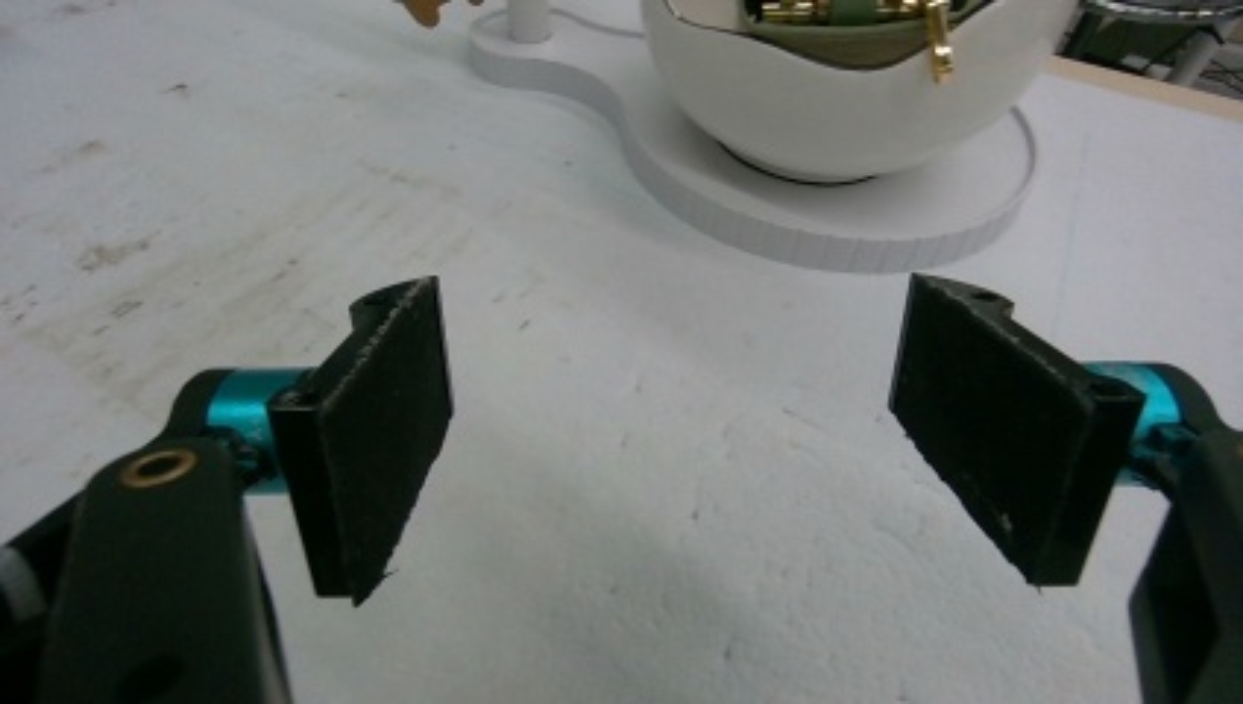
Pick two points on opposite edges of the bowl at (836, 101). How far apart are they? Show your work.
Physical size ~ 10.8 cm
Opposite edges: (669, 90), (1024, 90)
Apparent size = 1024 - 669 = 355 px
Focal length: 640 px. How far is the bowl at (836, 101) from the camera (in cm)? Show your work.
Depth = focal length * physical size / apparent size = 640 * 10.8 / 355 = 19.5 cm
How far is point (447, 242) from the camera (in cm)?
22.3
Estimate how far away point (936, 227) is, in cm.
21.8
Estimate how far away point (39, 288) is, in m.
0.205
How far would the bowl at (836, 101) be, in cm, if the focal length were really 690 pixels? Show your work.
Depth = focal length * physical size / apparent size = 690 * 10.8 / 355 = 21.0 cm
